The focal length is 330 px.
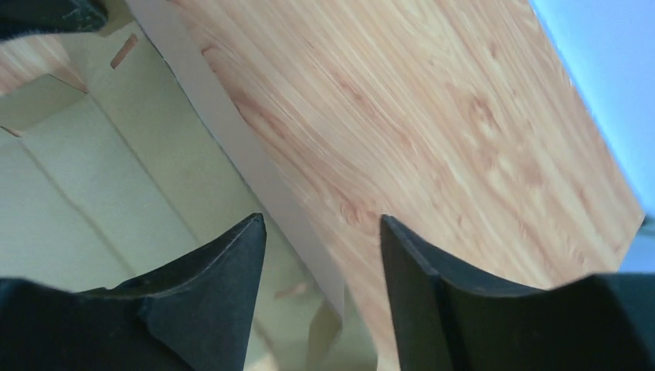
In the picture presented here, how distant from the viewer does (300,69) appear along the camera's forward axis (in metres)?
0.280

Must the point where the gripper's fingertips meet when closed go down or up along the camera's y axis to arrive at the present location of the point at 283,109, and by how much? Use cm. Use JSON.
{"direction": "up", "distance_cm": 7.9}

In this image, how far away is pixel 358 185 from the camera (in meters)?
0.306

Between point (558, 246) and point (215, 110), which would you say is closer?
point (215, 110)

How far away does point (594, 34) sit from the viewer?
1.311ft

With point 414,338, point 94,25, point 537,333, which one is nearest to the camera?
point 537,333

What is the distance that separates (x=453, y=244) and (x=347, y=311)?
138 millimetres

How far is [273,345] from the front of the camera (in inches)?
10.69

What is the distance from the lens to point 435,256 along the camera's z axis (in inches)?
3.71

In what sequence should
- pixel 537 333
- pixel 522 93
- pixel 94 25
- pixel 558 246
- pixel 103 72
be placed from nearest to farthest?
pixel 537 333 < pixel 94 25 < pixel 103 72 < pixel 522 93 < pixel 558 246

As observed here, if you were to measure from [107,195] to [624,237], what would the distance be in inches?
26.44

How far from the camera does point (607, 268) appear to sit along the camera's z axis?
19.11 inches

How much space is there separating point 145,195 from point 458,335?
0.231 meters

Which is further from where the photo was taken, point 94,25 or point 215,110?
point 215,110

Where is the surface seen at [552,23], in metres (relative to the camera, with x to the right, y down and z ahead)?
(0.287, -0.201, 0.411)

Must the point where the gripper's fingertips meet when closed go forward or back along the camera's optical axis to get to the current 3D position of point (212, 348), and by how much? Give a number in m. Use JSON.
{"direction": "back", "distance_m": 0.069}

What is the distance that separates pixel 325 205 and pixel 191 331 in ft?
0.745

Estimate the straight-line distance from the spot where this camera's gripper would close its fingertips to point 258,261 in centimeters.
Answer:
3.0

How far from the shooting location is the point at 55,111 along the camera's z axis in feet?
0.695

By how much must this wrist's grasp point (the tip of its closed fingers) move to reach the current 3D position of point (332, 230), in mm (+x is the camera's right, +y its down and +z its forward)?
(13, 24, 148)

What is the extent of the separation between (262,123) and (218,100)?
0.124 feet

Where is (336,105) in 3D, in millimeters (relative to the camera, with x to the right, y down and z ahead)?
(11, -69, 295)

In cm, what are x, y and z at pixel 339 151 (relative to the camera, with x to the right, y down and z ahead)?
(1.4, -2.8, 29.7)

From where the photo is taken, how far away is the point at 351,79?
30.0cm

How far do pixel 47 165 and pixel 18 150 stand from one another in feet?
0.056

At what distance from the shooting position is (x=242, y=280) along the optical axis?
0.107m

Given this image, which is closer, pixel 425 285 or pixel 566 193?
pixel 425 285
